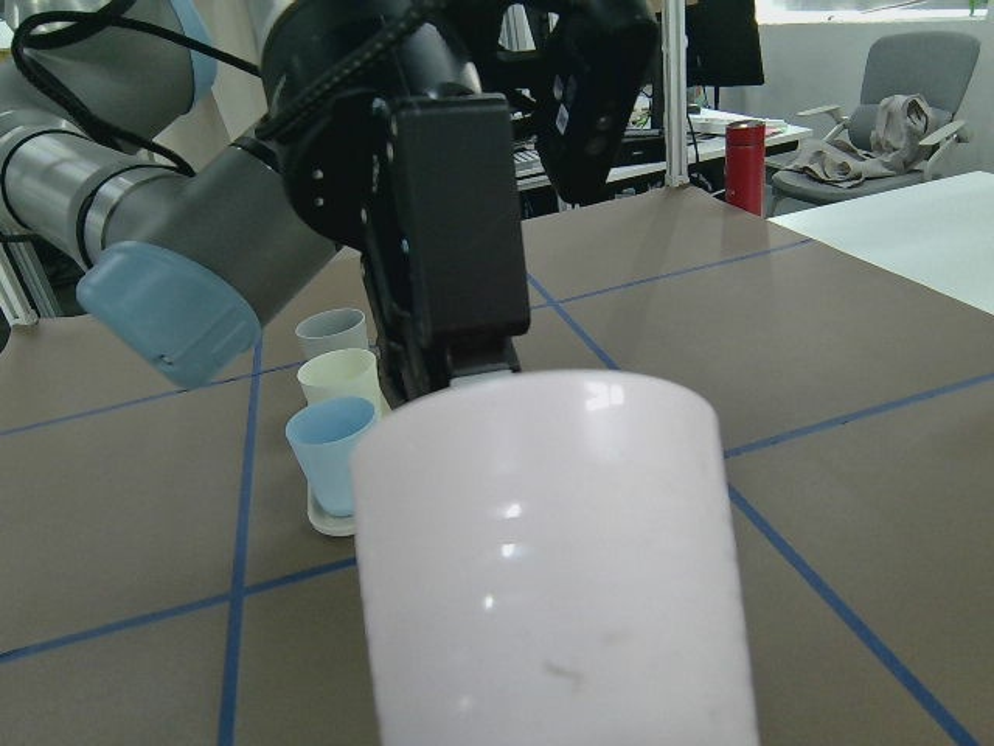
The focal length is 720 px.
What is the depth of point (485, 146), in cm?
19.9
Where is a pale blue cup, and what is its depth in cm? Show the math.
Location: (326, 431)
Edge pixels: (313, 495), (336, 398)
Size in pixels = √((336 - 313)² + (495 - 398)²) = 100 px
Physical size ≈ 8.6 cm
Distance from the camera = focal length · physical size / size in pixels = 720 · 8.6 / 100 = 61.9 cm
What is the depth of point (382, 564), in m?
0.140
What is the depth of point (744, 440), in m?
0.642
